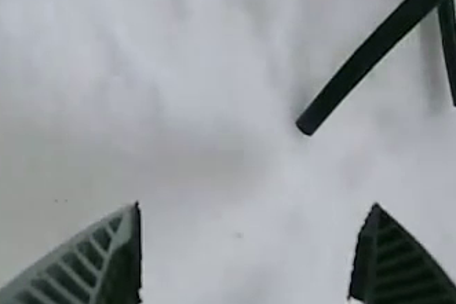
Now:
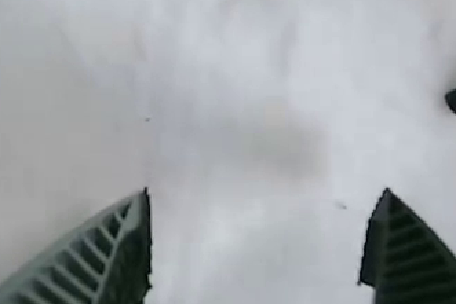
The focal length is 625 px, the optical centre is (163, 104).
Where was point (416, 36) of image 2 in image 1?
[253, 50]
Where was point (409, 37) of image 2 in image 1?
[248, 52]
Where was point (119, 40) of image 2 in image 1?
[12, 117]
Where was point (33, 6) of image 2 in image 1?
out of view
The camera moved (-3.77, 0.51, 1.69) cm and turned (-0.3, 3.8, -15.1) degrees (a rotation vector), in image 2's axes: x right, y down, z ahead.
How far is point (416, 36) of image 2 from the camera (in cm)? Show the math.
Match in image 1: (253, 50)
Lens distortion: small
Without the rotation = (253, 50) rotated by (0.3, -3.8, 15.1) degrees = (223, 67)
Parallax in x = 223 − 416 = -193 px
Pixels from centre = 223 − 163 = 60 px
Depth = (focal length × move right − pixels from centre × move ahead) / parallax = (625 × (-3.77) − 60 × 1.69) / (-193) = (-2356.25 − 101.4) / (-193) = -2457.65 / (-193) = 12.7 cm
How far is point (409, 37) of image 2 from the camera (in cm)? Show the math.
Match in image 1: (248, 52)
Lens distortion: small
Without the rotation = (248, 52) rotated by (0.3, -3.8, 15.1) degrees = (218, 68)
Parallax in x = 218 − 409 = -191 px
Pixels from centre = 218 − 163 = 55 px
Depth = (focal length × move right − pixels from centre × move ahead) / parallax = (625 × (-3.77) − 55 × 1.69) / (-191) = (-2356.25 − 92.95) / (-191) = -2449.2 / (-191) = 12.8 cm
